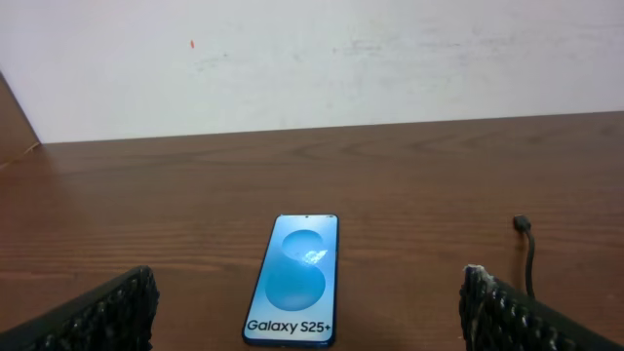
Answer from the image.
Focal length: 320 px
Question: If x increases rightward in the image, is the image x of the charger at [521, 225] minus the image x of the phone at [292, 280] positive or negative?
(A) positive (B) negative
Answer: A

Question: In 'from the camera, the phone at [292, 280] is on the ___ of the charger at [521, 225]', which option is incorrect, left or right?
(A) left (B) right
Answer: B

